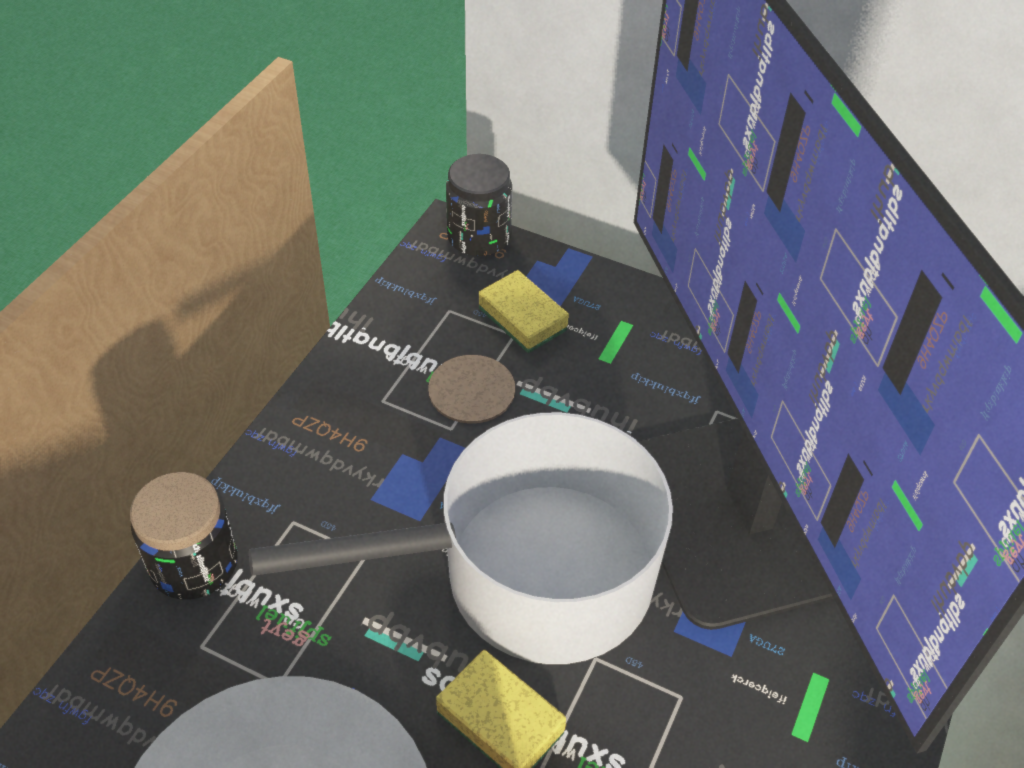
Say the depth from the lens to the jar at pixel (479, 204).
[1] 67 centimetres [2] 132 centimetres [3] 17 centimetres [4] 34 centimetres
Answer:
[2]
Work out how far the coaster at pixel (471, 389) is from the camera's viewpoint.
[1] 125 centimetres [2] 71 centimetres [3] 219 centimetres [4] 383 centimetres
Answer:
[1]
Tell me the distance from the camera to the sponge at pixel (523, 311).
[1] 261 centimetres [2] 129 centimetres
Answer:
[2]
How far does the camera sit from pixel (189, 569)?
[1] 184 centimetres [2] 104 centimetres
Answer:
[2]
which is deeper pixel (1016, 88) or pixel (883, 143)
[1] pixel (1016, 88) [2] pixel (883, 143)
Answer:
[1]
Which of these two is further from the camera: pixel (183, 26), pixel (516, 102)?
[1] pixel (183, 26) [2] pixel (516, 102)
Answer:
[1]
